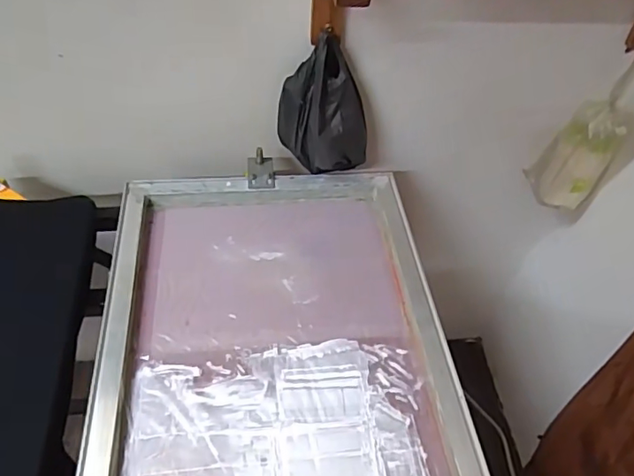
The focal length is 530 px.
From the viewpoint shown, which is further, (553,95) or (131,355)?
(553,95)

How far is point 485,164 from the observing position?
4.196 ft

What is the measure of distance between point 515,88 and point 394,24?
0.976 ft

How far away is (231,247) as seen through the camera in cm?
85.7

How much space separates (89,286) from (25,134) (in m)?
0.35

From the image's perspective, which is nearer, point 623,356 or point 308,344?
point 308,344

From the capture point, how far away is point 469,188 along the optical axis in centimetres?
133.0

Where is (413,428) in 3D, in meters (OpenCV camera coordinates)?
(0.121, 0.240, 0.674)

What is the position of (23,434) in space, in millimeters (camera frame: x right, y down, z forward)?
(-350, 234, 634)

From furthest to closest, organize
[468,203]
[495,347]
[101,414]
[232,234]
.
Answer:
[495,347], [468,203], [232,234], [101,414]

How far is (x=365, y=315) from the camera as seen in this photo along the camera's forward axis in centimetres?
80.1

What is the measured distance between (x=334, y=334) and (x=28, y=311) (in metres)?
0.41

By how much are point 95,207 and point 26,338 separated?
295mm

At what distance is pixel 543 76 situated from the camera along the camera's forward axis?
42.60 inches

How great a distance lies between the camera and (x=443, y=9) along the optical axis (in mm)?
1131

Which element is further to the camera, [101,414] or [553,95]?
[553,95]

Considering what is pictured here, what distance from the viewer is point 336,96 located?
0.87 meters

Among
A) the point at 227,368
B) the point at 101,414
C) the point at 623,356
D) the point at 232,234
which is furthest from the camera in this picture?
the point at 623,356

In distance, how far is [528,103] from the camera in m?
1.13

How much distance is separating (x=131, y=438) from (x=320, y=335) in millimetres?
276

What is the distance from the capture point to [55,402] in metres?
0.68

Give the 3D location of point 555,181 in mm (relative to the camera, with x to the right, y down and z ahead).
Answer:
(495, -116, 1113)

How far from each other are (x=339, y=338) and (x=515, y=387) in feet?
3.13
